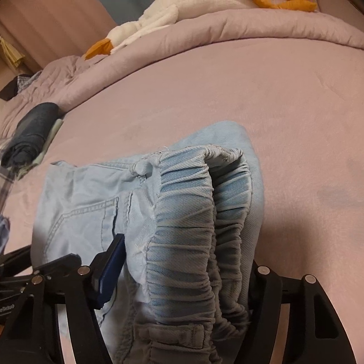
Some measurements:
Q: How far apart, point to point, are pixel (96, 133) and pixel (283, 164)? (in meters) Roughly is fine. Number only.
A: 0.29
Q: How far is pixel (96, 133) from where the picture was taken? (in meters) Roughly is fine. Number only.
A: 0.28
Q: What is the distance between the camera and pixel (193, 279)? (in meters) Roughly is fine. Number only.
A: 0.07
